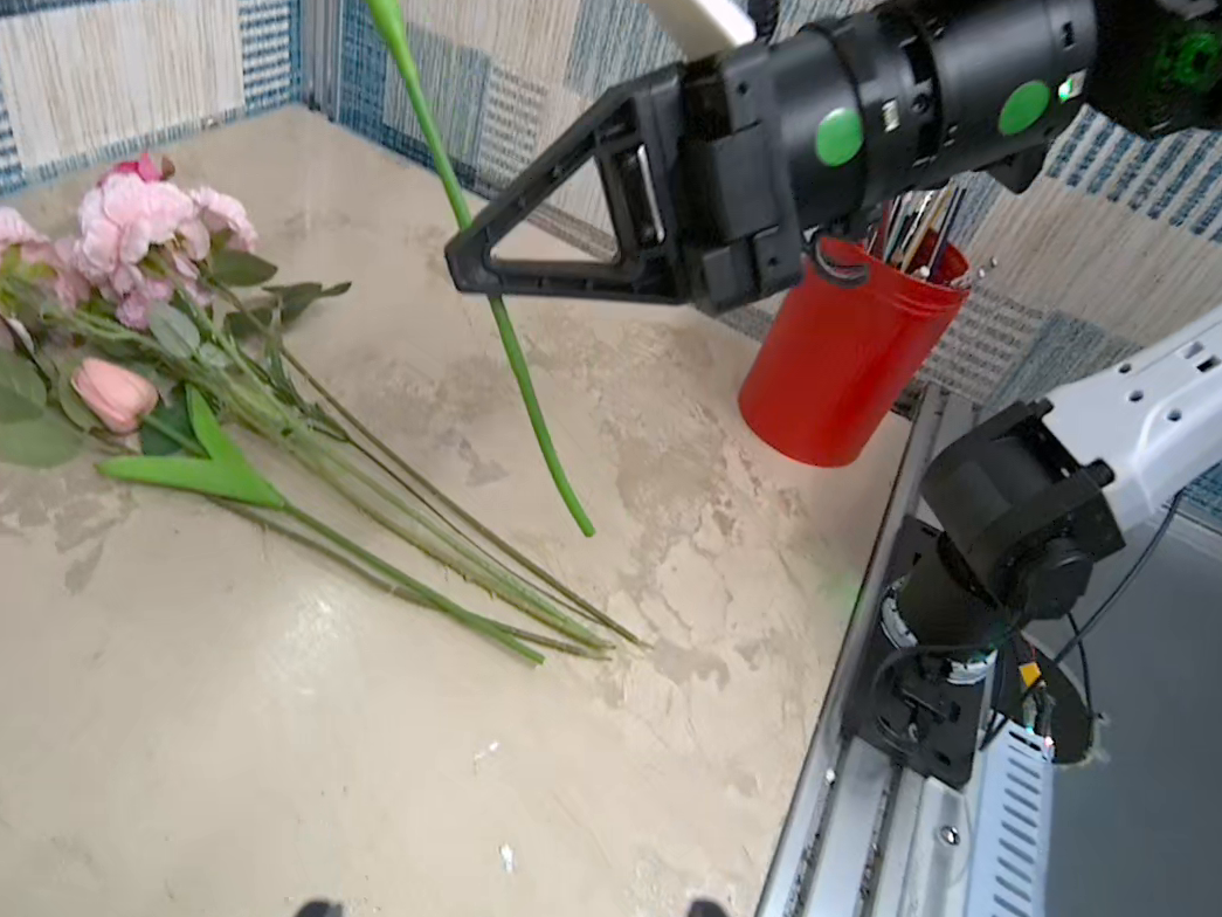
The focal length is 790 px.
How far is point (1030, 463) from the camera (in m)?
0.404
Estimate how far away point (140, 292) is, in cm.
50.5
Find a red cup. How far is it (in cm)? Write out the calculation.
Pixel: (848, 345)
Endpoints: (771, 444), (893, 267)
Span in pixels = √((893 − 771)² + (444 − 267)²) = 215 px
Real span ≈ 15.1 cm
Distance from the camera = focal length × real span / span in pixels = 790 × 15.1 / 215 = 55.5 cm
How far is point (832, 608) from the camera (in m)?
0.514
